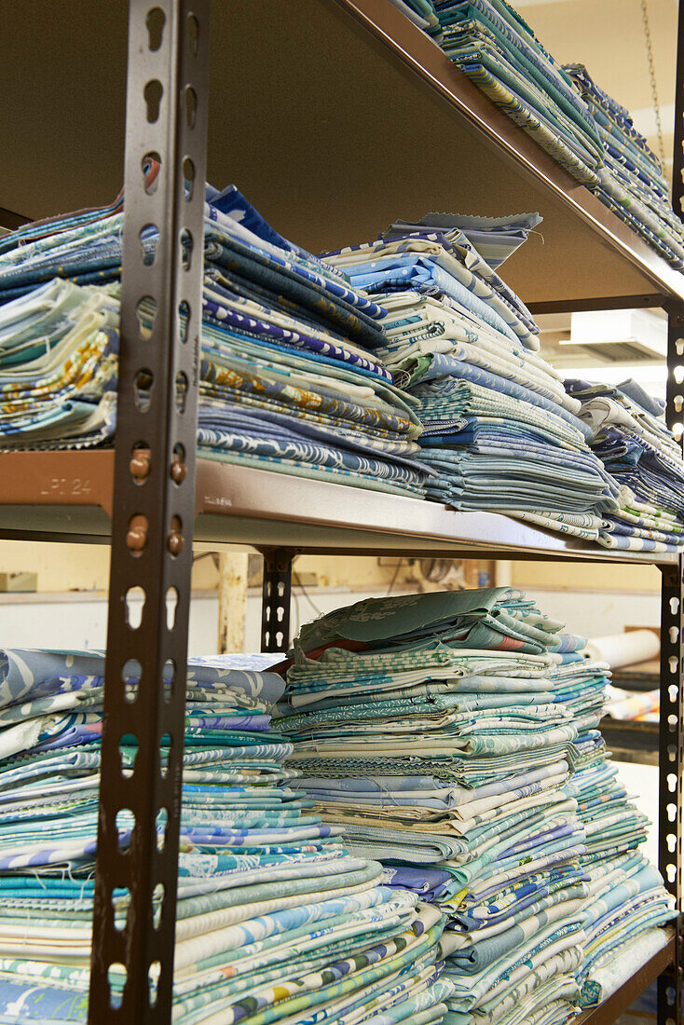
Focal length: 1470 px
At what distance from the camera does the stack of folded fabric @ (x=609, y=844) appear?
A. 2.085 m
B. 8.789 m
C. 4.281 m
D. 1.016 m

A

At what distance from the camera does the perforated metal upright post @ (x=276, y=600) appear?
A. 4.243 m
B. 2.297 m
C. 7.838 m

B

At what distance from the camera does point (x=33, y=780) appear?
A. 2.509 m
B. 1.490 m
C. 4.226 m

B

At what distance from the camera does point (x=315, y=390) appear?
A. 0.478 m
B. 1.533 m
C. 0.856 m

B

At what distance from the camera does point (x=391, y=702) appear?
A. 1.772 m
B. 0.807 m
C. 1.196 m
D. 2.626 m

A

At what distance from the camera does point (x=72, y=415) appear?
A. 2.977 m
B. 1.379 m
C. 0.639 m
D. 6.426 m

B

